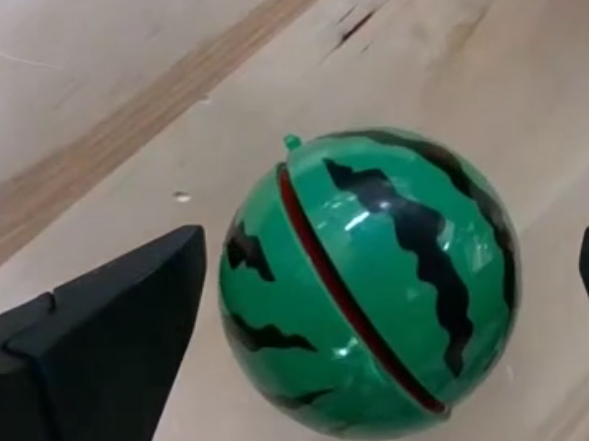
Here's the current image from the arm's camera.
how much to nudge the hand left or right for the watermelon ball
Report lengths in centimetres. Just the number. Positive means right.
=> -0.8
